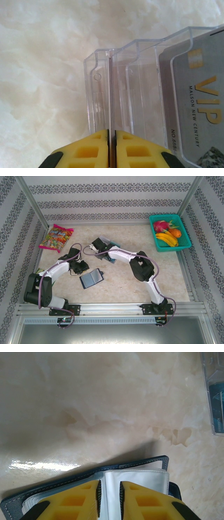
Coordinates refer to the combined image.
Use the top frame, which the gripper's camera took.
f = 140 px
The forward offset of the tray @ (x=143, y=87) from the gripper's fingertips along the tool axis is 7 cm.
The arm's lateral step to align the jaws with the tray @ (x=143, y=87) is 4 cm right.
